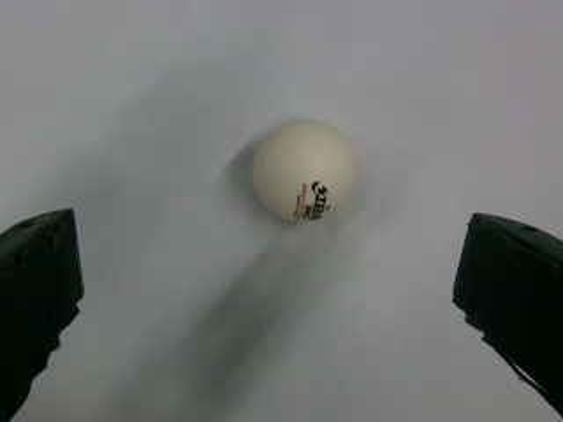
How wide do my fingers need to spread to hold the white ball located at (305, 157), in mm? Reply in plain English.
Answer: Width-wise, the white ball located at (305, 157) comes in at 37 millimeters.
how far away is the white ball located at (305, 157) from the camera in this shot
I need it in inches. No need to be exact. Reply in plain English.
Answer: Measured from the camera, the white ball located at (305, 157) is 5 inches away.
